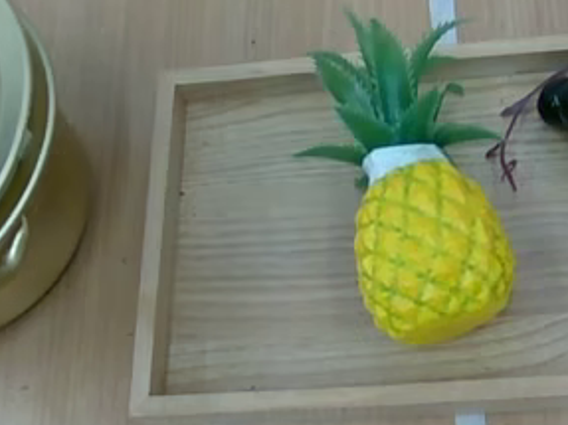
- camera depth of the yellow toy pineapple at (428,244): 26.0 centimetres
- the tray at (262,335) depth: 32.4 centimetres
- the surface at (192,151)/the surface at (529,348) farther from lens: The surface at (192,151)
